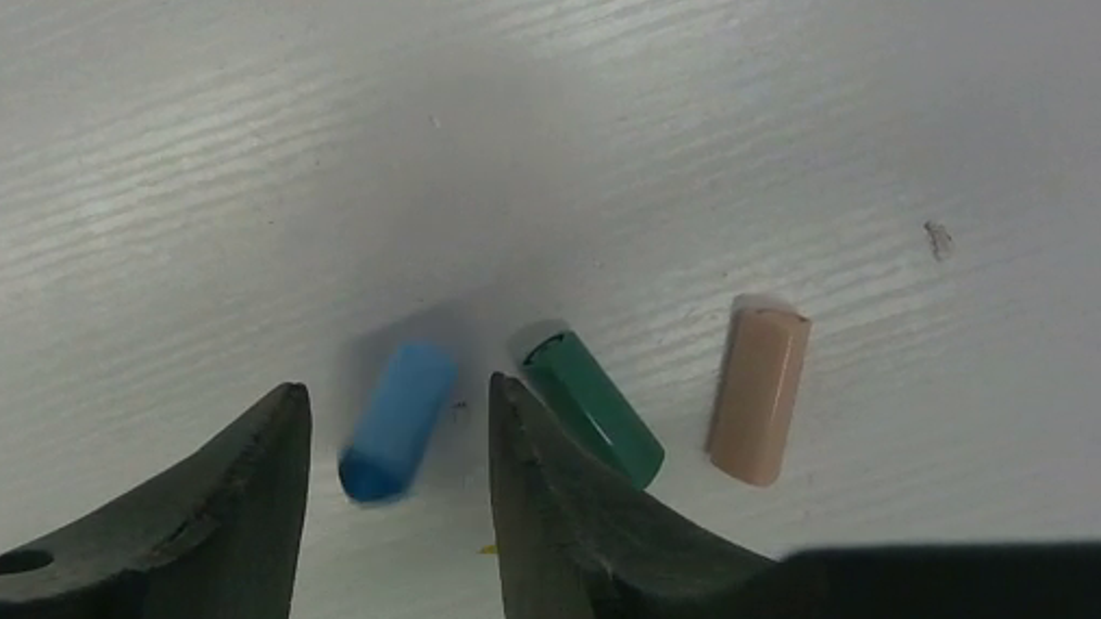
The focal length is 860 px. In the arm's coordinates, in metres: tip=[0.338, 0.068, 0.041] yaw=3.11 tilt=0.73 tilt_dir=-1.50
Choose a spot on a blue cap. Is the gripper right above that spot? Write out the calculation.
Blue cap: at (376, 468)
Spot straight below the gripper: (401, 392)
Gap right in the image ≈ -0.004 m
Gap up in the image ≈ -0.012 m
Image right, in the arm's axes = (cos(yaw), sin(yaw)) = (cos(3.11), sin(3.11)) = (-1.000, 0.032)
Image up, in the arm's axes = (-sin(yaw), cos(yaw)) = (-0.032, -1.000)
Move = gap right × image right + gap up × image up = -0.004 × (-1.000, 0.032) + (-0.012) × (-0.032, -1.000) = (0.004, 0.012) m
Goal = tip + move = (0.338, 0.068) + (0.004, 0.012) = (0.342, 0.080) m
Distance to move = √(0.004² + 0.012²) = 0.013 m
Lined up (within 0.02 m)? 0.013 < 0.02, so yes
